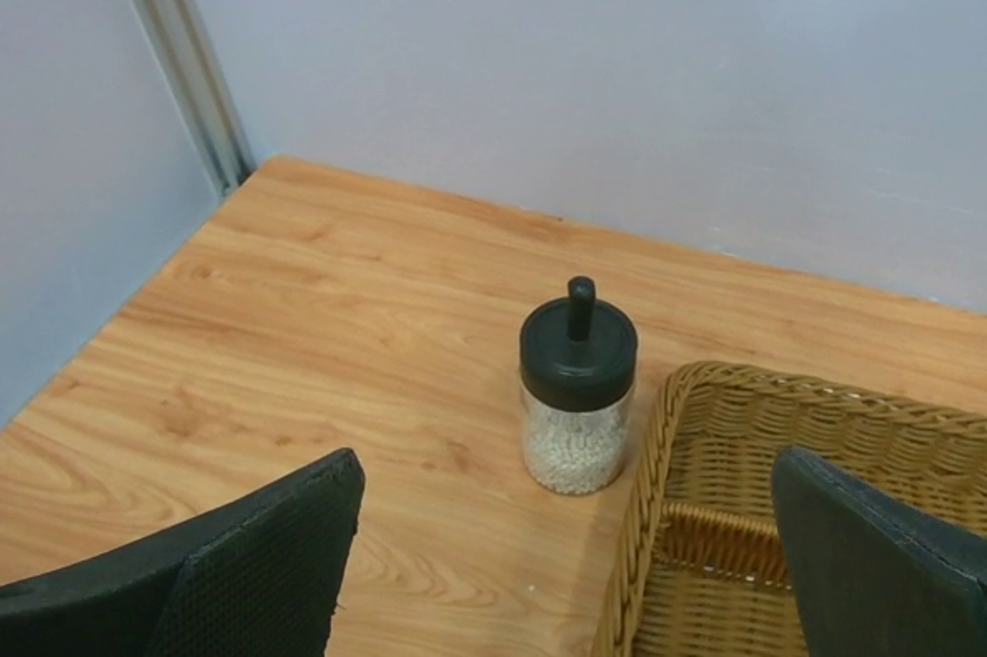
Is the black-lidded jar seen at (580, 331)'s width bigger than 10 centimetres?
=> no
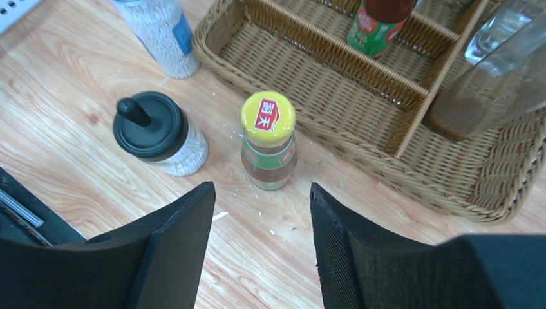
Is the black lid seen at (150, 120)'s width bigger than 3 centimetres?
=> yes
